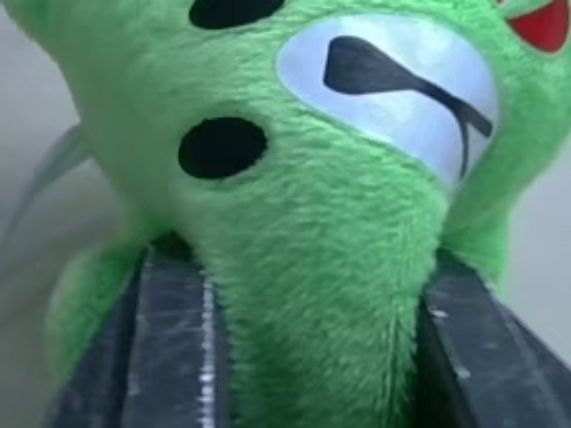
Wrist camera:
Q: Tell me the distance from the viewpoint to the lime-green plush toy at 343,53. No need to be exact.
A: 85 mm
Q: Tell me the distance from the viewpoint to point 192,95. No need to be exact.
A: 85 mm
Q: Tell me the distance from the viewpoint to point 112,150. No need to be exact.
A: 99 mm
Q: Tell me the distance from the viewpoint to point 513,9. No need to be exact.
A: 97 mm
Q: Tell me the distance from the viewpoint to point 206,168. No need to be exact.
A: 82 mm
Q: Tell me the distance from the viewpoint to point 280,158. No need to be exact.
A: 80 mm
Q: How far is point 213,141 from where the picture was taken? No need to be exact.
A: 82 mm
